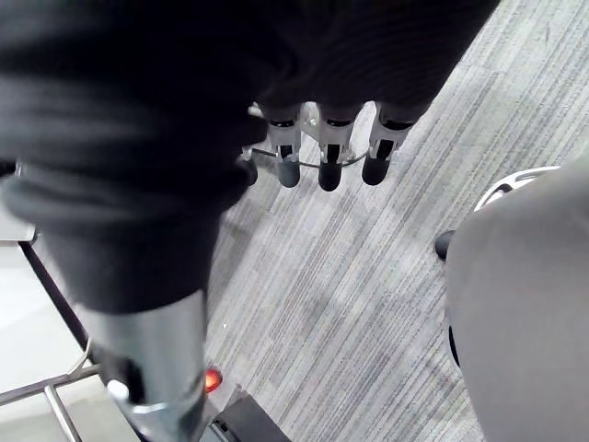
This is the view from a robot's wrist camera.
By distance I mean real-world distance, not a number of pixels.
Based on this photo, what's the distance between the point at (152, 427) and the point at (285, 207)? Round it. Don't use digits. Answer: Sixty-two centimetres
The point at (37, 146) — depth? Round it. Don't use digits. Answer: Five centimetres
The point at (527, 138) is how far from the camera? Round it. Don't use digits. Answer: Forty-nine centimetres
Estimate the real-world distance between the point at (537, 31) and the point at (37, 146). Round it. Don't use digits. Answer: Seventy-five centimetres
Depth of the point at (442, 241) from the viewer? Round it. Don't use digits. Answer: Fifty-four centimetres
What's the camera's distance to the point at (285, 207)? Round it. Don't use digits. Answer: Sixty-nine centimetres
